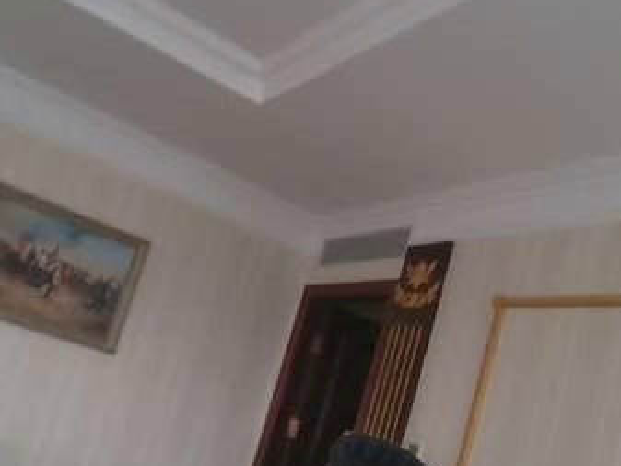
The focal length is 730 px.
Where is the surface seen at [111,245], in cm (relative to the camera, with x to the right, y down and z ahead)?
(-99.5, 6.9, 363.4)

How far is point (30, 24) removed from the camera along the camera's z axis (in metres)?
2.941

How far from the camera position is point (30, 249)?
11.221ft

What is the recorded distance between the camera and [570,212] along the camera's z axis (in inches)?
109.44

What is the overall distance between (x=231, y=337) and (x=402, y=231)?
1.112 metres

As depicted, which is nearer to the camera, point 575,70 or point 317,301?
point 575,70

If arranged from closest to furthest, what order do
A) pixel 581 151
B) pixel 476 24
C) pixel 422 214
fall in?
1. pixel 476 24
2. pixel 581 151
3. pixel 422 214

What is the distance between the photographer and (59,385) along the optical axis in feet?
11.259

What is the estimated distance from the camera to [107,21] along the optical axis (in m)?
2.731

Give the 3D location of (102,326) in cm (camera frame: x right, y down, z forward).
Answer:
(-103.6, 46.9, 356.8)

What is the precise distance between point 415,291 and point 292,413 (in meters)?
1.108

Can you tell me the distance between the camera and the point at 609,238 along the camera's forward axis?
2.593 meters

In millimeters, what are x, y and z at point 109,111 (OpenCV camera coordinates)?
(-967, -576, 3571)

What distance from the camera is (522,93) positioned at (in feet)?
8.092

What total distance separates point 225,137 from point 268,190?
0.619 m

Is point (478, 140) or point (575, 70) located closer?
point (575, 70)

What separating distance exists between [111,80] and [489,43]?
1.718 meters

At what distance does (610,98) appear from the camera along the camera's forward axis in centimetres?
235.3

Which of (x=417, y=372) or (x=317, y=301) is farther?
(x=317, y=301)

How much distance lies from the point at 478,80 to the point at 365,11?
427 mm

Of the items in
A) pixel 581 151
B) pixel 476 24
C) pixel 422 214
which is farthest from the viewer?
pixel 422 214

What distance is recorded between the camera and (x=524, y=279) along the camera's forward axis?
9.317 ft

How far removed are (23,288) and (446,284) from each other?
77.16 inches
